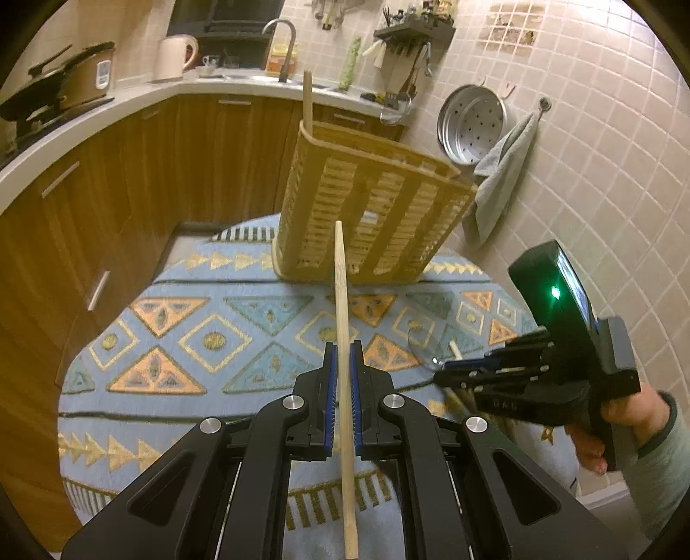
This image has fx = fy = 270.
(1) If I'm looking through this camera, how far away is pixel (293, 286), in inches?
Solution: 10.7 in.
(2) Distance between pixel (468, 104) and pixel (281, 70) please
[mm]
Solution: 1047 mm.
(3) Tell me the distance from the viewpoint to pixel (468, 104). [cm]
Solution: 64.1 cm.
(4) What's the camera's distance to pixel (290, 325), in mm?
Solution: 239 mm.
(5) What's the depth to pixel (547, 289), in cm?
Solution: 12.0 cm.
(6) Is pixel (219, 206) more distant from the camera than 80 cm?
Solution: Yes.
